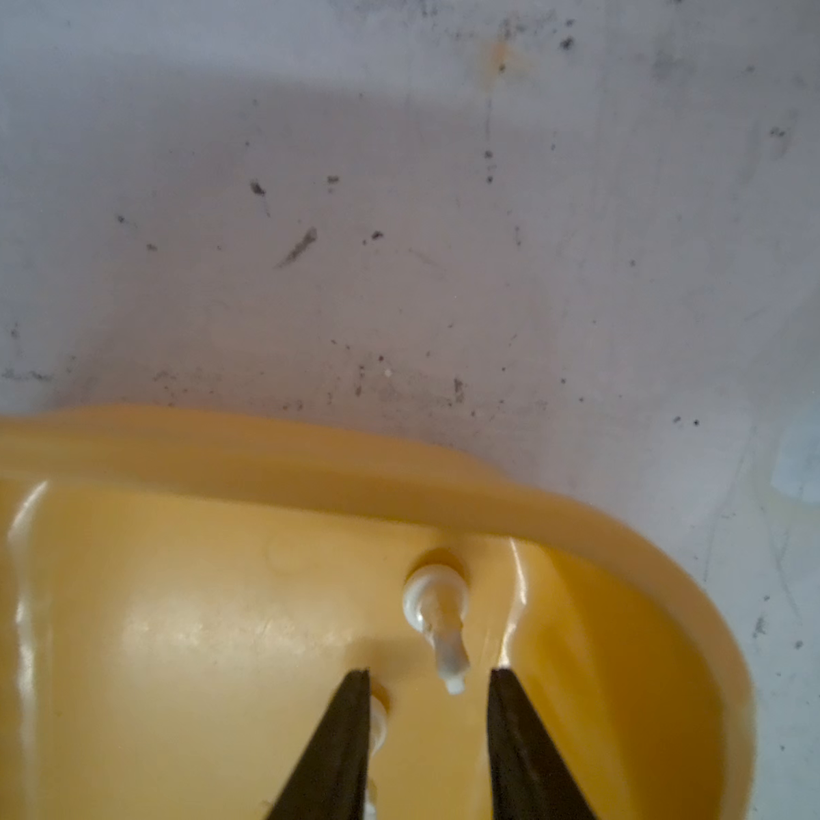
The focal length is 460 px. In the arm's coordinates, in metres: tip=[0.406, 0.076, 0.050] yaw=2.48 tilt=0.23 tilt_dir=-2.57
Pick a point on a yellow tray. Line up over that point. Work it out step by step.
Yellow tray: pixel (88, 599)
Going straight down, the gripper lands at: (415, 621)
Error right in the picture: about -0.082 m
Error up in the picture: about 0.006 m
Picture right, in the arm's axes = (cos(yaw), sin(yaw)) = (cos(2.48), sin(2.48)) = (-0.789, 0.614)
Picture up, in the arm's axes = (-sin(yaw), cos(yaw)) = (-0.614, -0.789)
Move = error right * picture right + error up * picture up = -0.082 * (-0.789, 0.614) + 0.006 * (-0.614, -0.789) = (0.061, -0.055) m
Goal = tip + move = (0.406, 0.076) + (0.061, -0.055) = (0.467, 0.021) m
Distance to move = sqrt(0.061^2 + (-0.055)^2) = 0.082 m
Lined up already (within 0.02 m)? 0.082 >= 0.02, so no
